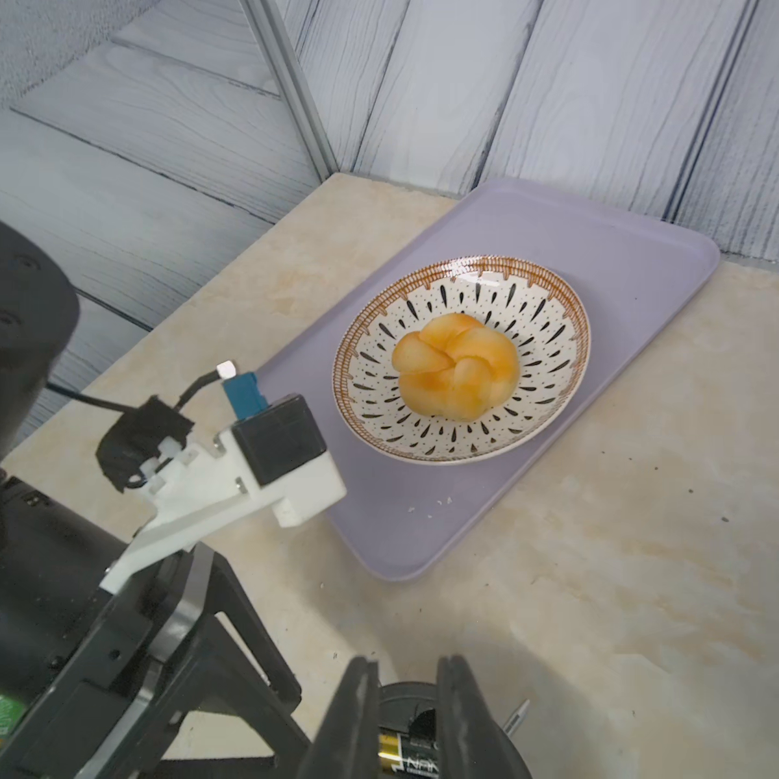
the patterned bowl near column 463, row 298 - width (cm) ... 19.4
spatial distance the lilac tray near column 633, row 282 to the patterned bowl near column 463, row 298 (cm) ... 14.0
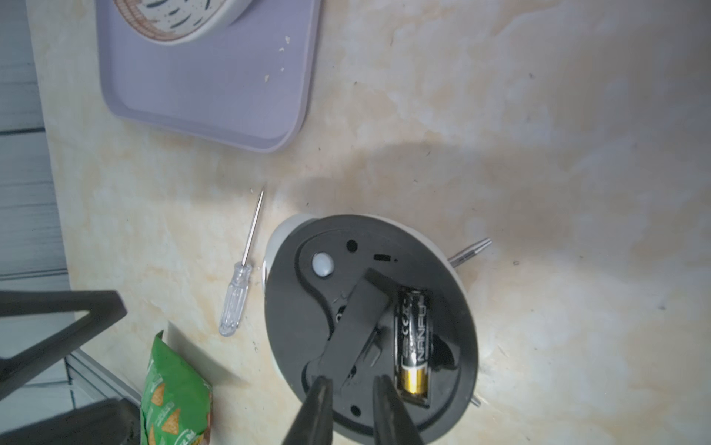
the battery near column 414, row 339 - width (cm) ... 1.7
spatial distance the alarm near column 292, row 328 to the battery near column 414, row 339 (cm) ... 6.8
